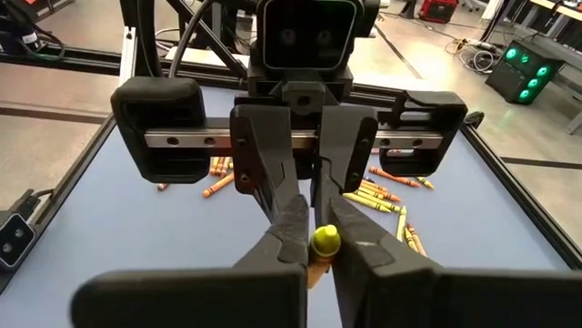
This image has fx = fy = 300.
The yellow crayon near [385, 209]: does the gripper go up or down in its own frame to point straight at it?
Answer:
Down.
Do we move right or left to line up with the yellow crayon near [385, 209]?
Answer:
Right.
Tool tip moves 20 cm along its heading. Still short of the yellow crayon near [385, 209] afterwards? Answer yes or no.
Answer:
Yes.
